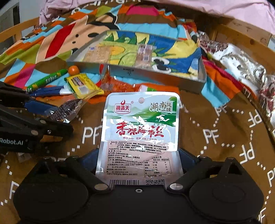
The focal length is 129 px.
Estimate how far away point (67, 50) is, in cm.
34.8
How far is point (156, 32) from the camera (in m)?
0.427
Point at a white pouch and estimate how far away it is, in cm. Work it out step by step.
Position in the image: (140, 131)
Endpoints: (100, 140), (178, 138)
Span in the image = √((178 − 100)² + (140 − 138)²) = 78 px
Actual span ≈ 9.0 cm
Distance = focal length × actual span ÷ span in the image = 129 × 9.0 ÷ 78 = 14.9 cm
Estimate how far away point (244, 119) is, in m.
0.166
